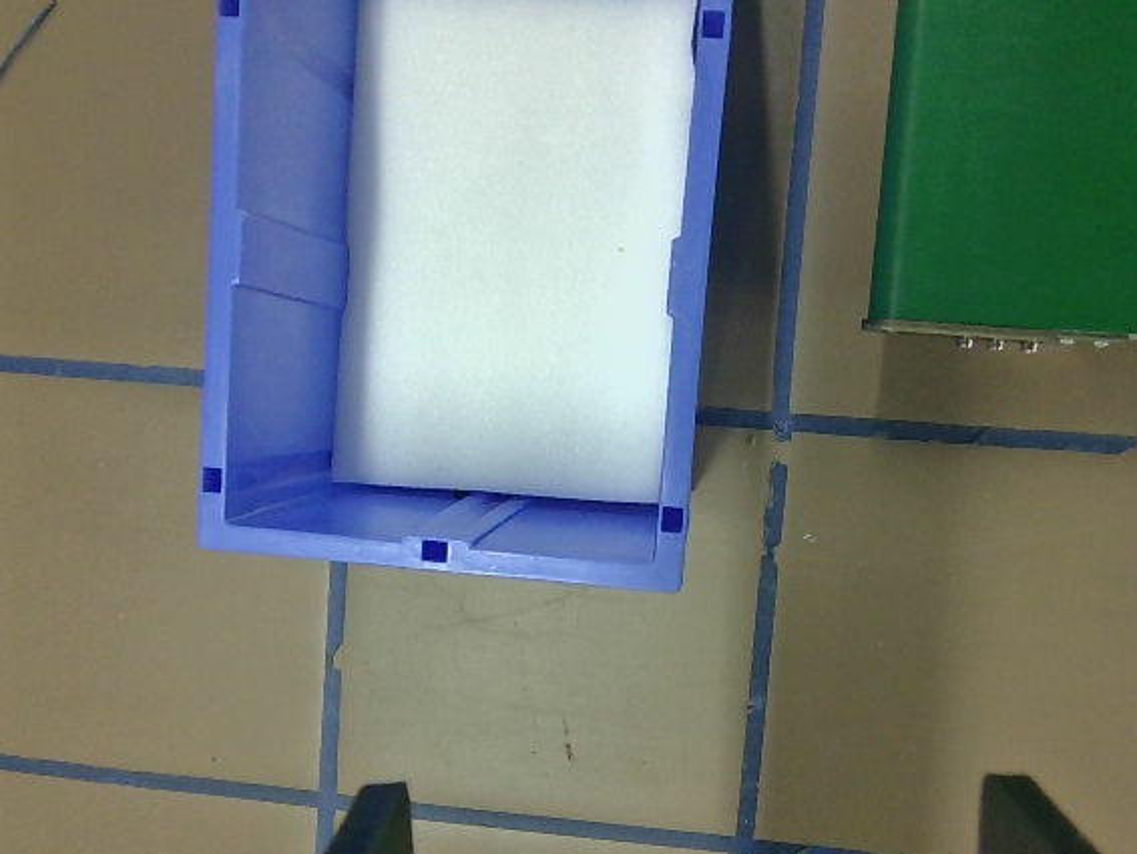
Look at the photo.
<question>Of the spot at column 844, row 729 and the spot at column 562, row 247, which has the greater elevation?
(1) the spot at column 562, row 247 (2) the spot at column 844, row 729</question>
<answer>1</answer>
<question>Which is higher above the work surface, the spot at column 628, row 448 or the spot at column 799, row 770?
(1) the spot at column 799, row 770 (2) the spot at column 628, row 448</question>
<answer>2</answer>
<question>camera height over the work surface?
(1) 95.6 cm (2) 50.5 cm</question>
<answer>2</answer>
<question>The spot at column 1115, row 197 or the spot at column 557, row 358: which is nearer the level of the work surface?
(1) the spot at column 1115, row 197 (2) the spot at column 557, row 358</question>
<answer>2</answer>
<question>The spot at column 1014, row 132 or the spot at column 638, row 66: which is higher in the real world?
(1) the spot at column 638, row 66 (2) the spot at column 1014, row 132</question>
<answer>2</answer>
